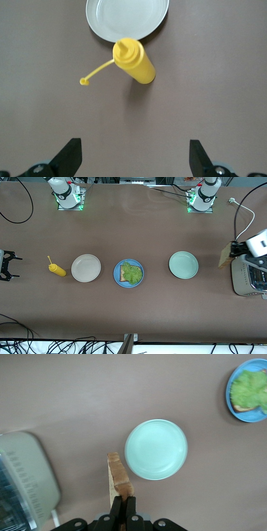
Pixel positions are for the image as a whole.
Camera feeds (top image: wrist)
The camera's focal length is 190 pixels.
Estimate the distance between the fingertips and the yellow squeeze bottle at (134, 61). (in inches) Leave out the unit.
5.1

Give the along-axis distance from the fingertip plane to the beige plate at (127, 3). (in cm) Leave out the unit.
30.6

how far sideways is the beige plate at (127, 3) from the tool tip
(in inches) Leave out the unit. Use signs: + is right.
-1.5

